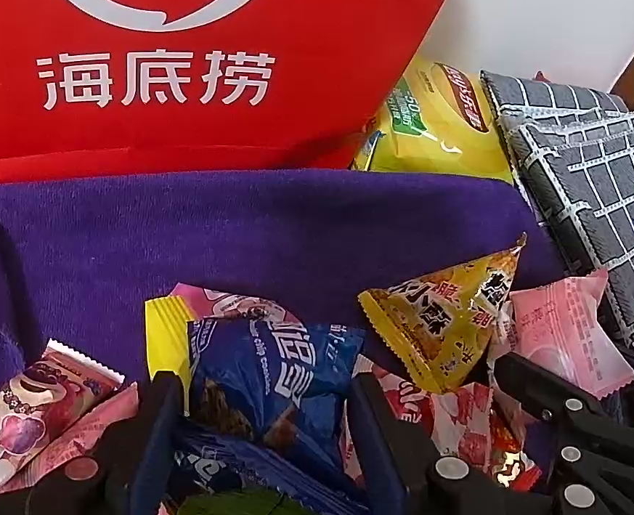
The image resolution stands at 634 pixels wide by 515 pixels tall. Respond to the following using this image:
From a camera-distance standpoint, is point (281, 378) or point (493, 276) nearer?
point (281, 378)

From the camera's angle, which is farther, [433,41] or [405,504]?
[433,41]

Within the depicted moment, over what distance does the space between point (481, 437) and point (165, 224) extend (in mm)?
179

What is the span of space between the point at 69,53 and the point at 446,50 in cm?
30.9

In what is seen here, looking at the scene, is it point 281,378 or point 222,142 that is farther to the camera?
point 222,142

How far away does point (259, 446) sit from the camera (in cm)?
10.2

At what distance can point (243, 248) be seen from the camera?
22.4cm

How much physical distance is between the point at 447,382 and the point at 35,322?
196mm

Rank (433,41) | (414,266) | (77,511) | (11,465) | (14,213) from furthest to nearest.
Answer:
(433,41) > (414,266) > (14,213) > (11,465) > (77,511)

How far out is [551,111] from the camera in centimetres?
32.3

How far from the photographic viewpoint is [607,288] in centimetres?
23.9

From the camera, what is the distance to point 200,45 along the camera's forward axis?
0.151m

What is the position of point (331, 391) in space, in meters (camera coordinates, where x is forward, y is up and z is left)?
(0.111, -0.034, -0.004)

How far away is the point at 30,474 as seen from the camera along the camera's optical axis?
0.107m

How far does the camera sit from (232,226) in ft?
0.735

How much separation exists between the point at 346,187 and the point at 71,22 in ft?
0.513

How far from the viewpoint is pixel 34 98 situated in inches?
5.63

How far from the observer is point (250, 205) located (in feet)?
0.728

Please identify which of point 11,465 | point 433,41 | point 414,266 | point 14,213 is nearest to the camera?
point 11,465

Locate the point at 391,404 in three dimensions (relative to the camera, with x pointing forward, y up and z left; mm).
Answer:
(181, -62, -33)

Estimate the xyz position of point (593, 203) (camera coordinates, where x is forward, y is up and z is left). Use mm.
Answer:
(321, 46, -234)

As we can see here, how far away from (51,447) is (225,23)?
15.9 cm

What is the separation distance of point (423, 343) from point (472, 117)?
179 mm
